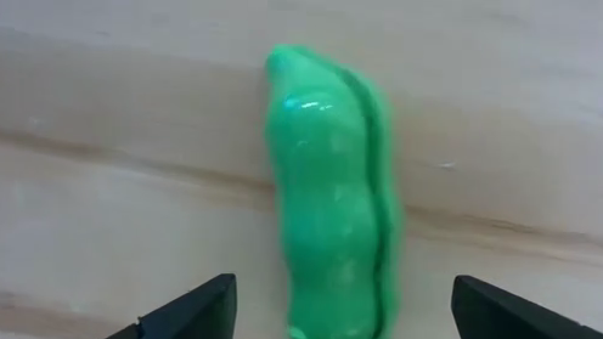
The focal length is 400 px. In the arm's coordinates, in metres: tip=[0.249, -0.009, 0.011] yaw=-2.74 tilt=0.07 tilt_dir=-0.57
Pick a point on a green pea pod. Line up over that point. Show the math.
Green pea pod: at (333, 207)
Going straight down, the gripper lands at: (346, 291)
Error right in the picture ≈ -0.003 m
Error up in the picture ≈ 0.025 m
Picture right, in the arm's axes = (cos(yaw), sin(yaw)) = (cos(-2.74), sin(-2.74)) = (-0.920, -0.391)
Picture up, in the arm's axes = (-sin(yaw), cos(yaw)) = (0.391, -0.920)
Move = error right × picture right + error up × picture up = -0.003 × (-0.920, -0.391) + 0.025 × (0.391, -0.920) = (0.013, -0.022) m
Goal = tip + move = (0.249, -0.009) + (0.013, -0.022) = (0.262, -0.031) m
Length of the move = √(0.013² + (-0.022)²) = 0.026 m
Already lined up (within 0.02 m)? 0.026 ≥ 0.02, so no
